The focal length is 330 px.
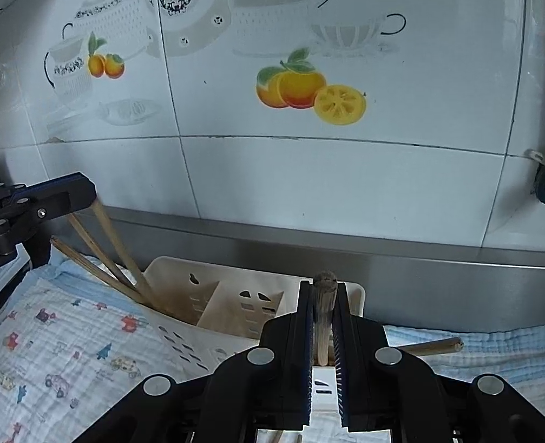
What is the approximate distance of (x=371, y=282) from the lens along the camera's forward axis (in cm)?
34.5

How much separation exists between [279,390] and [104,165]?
0.437 m

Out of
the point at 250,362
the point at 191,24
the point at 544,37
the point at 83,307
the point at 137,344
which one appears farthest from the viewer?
the point at 83,307

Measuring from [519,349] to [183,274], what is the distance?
1.276 ft

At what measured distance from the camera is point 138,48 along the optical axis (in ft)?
0.981

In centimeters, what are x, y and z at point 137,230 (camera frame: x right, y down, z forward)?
(-18.6, 1.3, 43.0)

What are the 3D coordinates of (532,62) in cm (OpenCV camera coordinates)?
(20.5, -12.9, 18.4)

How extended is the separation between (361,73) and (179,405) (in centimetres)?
26.2

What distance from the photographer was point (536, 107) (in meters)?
0.204

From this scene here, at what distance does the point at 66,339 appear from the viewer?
401 millimetres

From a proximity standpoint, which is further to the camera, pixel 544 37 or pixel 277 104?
pixel 277 104

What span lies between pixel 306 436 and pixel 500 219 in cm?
29.2

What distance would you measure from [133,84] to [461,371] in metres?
0.484

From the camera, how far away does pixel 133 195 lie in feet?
1.415

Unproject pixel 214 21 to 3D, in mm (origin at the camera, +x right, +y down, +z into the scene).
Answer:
(-58, -179, 260)

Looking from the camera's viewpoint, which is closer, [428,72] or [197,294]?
[428,72]

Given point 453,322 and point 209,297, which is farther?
point 453,322

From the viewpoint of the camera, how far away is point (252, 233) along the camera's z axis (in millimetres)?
377

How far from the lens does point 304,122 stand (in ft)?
0.961

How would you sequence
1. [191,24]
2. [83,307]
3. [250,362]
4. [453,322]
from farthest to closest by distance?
[83,307] → [453,322] → [191,24] → [250,362]

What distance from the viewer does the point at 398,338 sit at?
34.7 centimetres

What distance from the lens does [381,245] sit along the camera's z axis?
0.332 m

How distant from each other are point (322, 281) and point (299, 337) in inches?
1.31
